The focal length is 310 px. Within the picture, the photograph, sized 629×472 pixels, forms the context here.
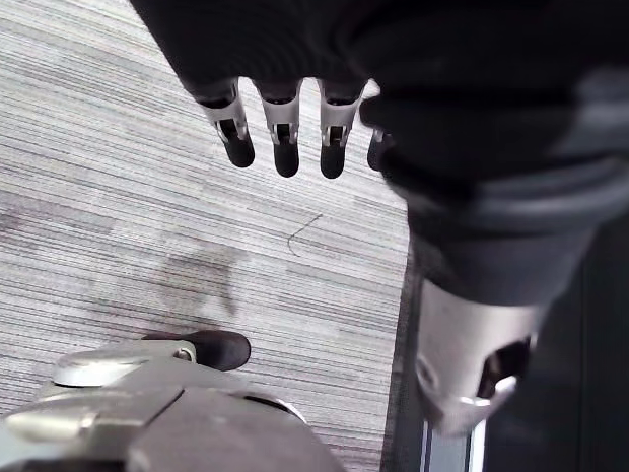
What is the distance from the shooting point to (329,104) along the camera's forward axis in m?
0.142

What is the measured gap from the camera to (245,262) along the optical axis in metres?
0.578

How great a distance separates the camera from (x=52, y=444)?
0.109 m

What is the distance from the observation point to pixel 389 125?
64 mm

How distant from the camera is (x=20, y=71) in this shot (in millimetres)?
549

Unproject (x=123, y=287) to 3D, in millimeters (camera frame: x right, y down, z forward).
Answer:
(-317, 86, 515)

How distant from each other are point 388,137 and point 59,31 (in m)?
0.795

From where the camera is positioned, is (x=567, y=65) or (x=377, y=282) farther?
(x=377, y=282)

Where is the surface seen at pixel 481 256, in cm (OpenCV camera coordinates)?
(3.4, 0.4, 6.2)

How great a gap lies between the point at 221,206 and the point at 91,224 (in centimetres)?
21.1

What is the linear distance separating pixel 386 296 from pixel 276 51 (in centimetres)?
61.0

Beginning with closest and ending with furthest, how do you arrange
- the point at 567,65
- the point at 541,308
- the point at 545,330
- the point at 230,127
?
the point at 567,65 → the point at 541,308 → the point at 230,127 → the point at 545,330

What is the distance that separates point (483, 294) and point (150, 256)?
0.569 m

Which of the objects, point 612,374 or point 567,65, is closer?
point 567,65

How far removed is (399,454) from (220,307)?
16.06 inches

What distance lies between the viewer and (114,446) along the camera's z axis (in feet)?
0.338

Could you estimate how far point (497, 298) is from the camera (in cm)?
6.6

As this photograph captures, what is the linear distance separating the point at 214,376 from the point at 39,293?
0.407 meters

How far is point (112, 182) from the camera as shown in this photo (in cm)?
54.7

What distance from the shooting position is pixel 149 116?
0.592 metres

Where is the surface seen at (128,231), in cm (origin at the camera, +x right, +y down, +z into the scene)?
(-32.0, -0.7, 53.6)

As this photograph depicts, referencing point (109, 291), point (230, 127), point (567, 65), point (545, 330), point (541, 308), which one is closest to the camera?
point (567, 65)

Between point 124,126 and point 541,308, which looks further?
point 124,126
